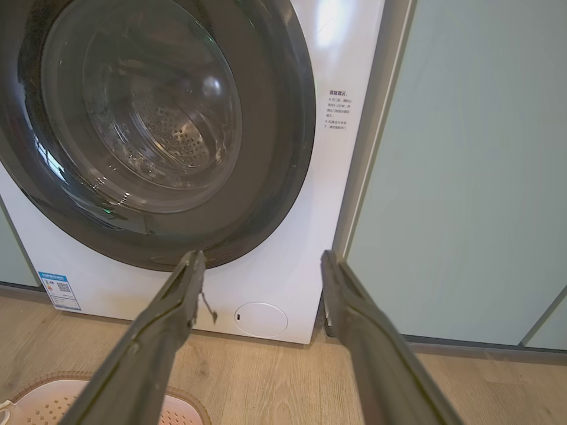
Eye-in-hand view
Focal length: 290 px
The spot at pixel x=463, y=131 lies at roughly 417 mm from the camera.
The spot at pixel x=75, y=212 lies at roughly 449 mm from the camera.
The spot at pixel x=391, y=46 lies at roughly 364 mm from the camera.
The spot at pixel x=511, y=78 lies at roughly 383 mm from the camera.
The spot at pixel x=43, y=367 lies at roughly 537 mm from the camera.
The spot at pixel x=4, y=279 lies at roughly 600 mm from the camera.
